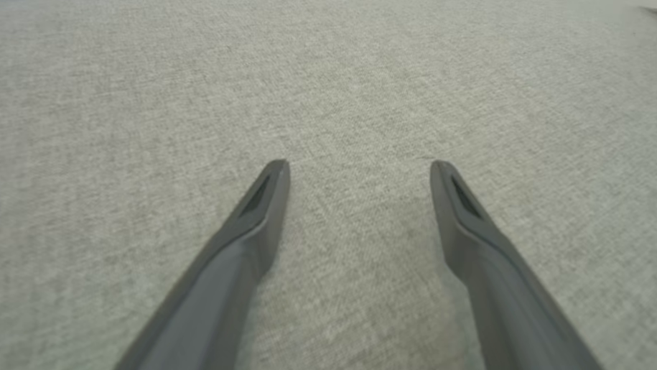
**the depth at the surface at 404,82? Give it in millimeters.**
152 mm

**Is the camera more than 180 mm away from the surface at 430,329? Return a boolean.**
false

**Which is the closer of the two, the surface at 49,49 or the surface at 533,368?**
the surface at 533,368

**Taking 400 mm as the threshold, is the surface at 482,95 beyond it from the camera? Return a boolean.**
false

